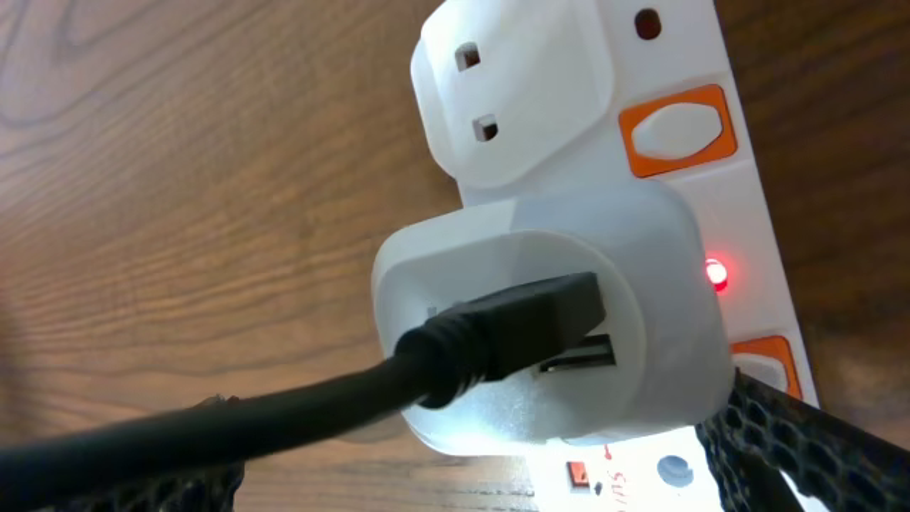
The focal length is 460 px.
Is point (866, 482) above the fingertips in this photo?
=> no
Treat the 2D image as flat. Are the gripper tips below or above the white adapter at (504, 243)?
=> below
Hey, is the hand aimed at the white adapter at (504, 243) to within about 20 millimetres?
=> no
